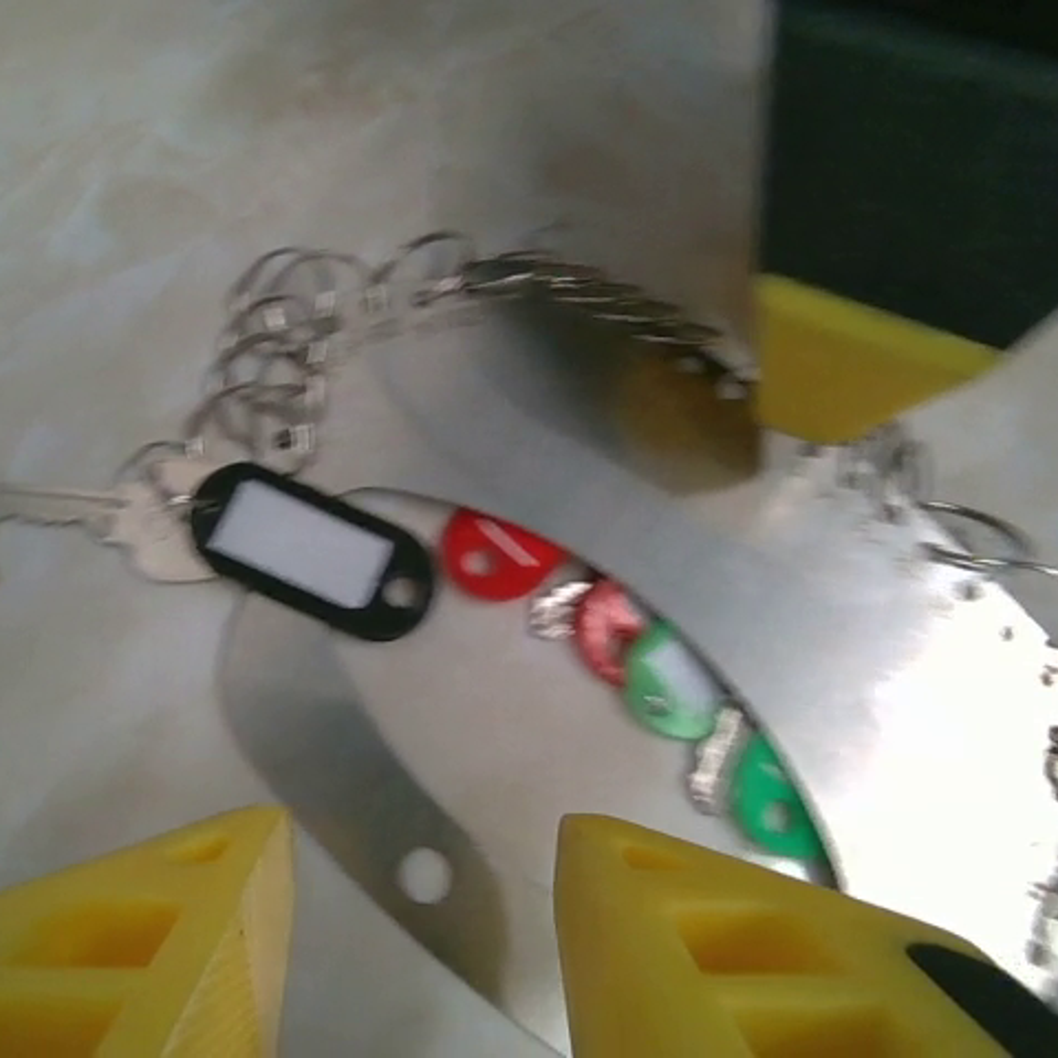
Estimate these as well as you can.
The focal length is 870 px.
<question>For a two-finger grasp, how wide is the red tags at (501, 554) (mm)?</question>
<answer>21</answer>
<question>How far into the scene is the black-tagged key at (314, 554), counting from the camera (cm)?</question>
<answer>16.4</answer>
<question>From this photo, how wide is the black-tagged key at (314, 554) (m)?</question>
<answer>0.023</answer>
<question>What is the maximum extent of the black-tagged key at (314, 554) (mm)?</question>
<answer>49</answer>
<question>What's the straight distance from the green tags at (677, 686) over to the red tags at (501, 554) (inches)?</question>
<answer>1.6</answer>
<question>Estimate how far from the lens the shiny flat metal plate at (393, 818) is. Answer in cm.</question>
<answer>14.8</answer>
